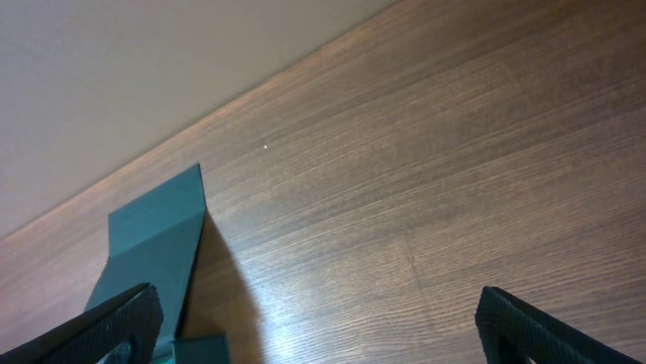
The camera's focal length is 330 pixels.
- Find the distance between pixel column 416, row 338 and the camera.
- Roughly 31.0 cm.
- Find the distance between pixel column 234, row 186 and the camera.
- Roughly 45.4 cm.
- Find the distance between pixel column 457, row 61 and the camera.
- Roughly 37.5 cm.
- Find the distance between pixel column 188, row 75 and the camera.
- Roughly 44.8 cm.
